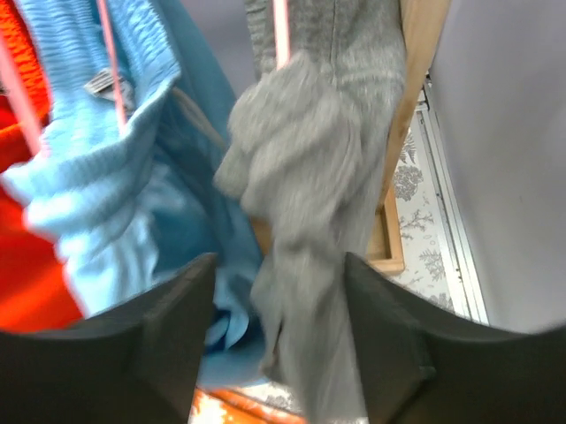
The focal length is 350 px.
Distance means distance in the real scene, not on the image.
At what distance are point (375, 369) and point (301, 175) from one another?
87mm

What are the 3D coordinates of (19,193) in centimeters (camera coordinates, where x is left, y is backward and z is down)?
(11.0, -14.3, -1.0)

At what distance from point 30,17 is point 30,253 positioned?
0.17m

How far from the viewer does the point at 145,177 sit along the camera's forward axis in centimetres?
20.9

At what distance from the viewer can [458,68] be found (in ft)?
1.58

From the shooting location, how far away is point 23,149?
0.844ft

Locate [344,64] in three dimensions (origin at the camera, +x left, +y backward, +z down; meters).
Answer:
(-0.035, -0.201, -0.088)

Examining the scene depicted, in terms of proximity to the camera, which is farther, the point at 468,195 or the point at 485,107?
the point at 468,195

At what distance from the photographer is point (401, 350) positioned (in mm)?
75

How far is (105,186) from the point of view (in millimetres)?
161

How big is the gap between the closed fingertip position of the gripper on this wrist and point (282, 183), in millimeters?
34

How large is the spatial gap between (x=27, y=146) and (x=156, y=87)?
109mm

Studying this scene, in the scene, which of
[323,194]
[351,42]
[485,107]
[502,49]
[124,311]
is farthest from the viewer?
[485,107]

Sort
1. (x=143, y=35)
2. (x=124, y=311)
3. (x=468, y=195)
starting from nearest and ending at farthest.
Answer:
(x=124, y=311) < (x=143, y=35) < (x=468, y=195)

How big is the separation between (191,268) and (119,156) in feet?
0.28

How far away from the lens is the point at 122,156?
17.3 cm

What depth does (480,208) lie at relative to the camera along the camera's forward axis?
0.48 m

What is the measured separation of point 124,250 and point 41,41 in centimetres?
17.9

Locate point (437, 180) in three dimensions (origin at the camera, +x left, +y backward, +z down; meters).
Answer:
(-0.248, -0.557, -0.057)

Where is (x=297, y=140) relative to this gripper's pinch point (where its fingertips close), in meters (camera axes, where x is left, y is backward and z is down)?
(-0.008, -0.002, -0.052)

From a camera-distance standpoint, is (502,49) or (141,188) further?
(502,49)

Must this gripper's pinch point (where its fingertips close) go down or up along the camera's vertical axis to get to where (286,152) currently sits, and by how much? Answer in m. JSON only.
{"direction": "up", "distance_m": 0.047}

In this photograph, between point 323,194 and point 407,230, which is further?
point 407,230

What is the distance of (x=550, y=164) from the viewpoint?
0.31 metres

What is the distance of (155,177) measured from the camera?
0.736ft

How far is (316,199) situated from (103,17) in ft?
0.74

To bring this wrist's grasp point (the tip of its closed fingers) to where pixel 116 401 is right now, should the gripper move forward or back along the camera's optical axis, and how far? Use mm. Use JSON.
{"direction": "back", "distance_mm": 86}
